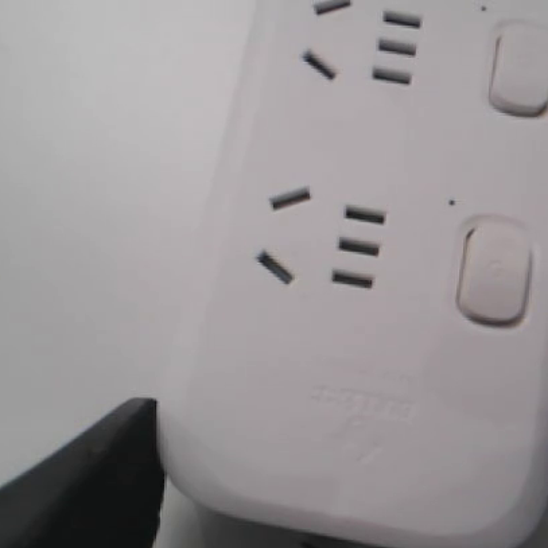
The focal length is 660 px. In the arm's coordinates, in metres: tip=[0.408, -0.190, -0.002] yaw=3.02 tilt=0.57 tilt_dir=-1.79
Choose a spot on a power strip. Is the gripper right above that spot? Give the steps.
Power strip: pixel (381, 338)
Going straight down, the gripper lands at: (361, 469)
Error right in the picture ≈ 0.002 m
Error up in the picture ≈ 0.022 m
Picture right, in the arm's axes = (cos(yaw), sin(yaw)) = (cos(3.02), sin(3.02)) = (-0.993, 0.121)
Picture up, in the arm's axes = (-sin(yaw), cos(yaw)) = (-0.121, -0.993)
Move = error right × picture right + error up × picture up = 0.002 × (-0.993, 0.121) + 0.022 × (-0.121, -0.993) = (-0.005, -0.022) m
Target = tip + move = (0.408, -0.190) + (-0.005, -0.022) = (0.403, -0.212) m
Distance to move = √((-0.005)² + (-0.022)²) = 0.023 m
Lined up (within 0.02 m)? 0.023 ≥ 0.02, so no
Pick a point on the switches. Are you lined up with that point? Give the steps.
Switches: pixel (496, 269)
Going straight down, the gripper lands at: (361, 469)
Error right in the picture ≈ 0.023 m
Error up in the picture ≈ 0.035 m
Picture right, in the arm's axes = (cos(yaw), sin(yaw)) = (cos(3.02), sin(3.02)) = (-0.993, 0.121)
Picture up, in the arm's axes = (-sin(yaw), cos(yaw)) = (-0.121, -0.993)
Move = error right × picture right + error up × picture up = 0.023 × (-0.993, 0.121) + 0.035 × (-0.121, -0.993) = (-0.027, -0.032) m
Target = tip + move = (0.408, -0.190) + (-0.027, -0.032) = (0.381, -0.222) m
Distance to move = √((-0.027)² + (-0.032)²) = 0.042 m
Lined up (within 0.02 m)? 0.042 ≥ 0.02, so no
